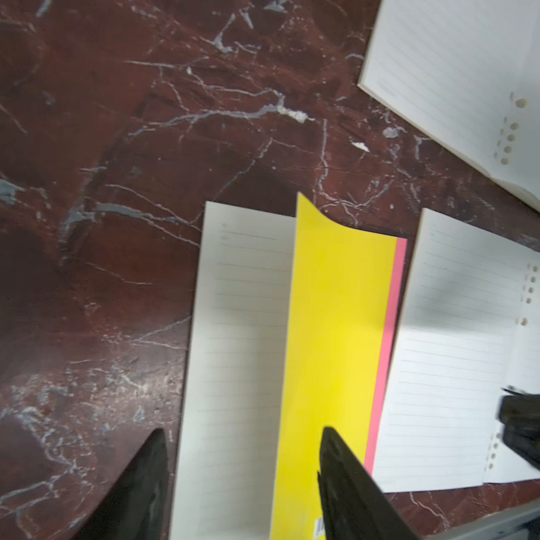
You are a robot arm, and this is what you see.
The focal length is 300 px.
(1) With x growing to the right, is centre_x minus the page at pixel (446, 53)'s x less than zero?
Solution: yes
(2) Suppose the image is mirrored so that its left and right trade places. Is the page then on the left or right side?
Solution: left
